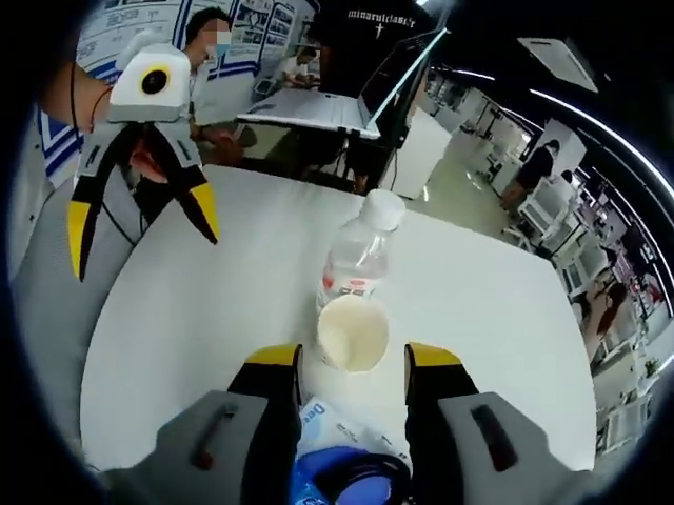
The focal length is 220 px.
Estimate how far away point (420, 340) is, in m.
0.281
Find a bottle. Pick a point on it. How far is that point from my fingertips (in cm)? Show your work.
Where the fingertips would meet: pixel (367, 335), depth ≈ 12.8 cm
Bottle: pixel (356, 265), depth ≈ 18.5 cm
Forward = object depth - fingertip depth = 18.5 - 12.8 = 5.7 cm
Right of the fingertips ≈ -0.5 cm
Down from the fingertips ≈ -3.8 cm
Distance = √(forward² + right² + down²) = √(5.7² + (-0.5)² + (-3.8)²) = 6.9 cm
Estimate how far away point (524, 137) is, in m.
2.953
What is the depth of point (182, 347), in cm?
18.2
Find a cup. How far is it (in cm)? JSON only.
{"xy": [352, 321], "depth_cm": 19.7}
